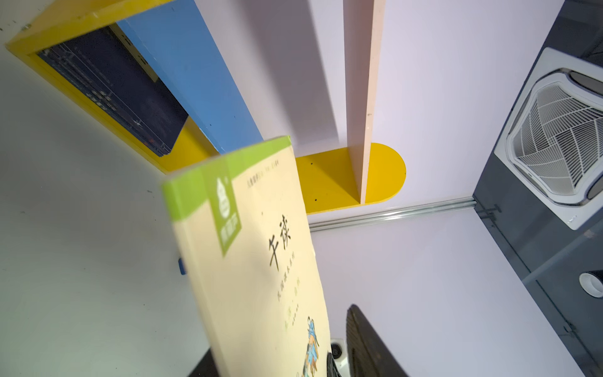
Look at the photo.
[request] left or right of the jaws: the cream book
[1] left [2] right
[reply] 1
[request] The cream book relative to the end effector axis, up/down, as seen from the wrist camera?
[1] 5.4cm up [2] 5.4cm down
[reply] 1
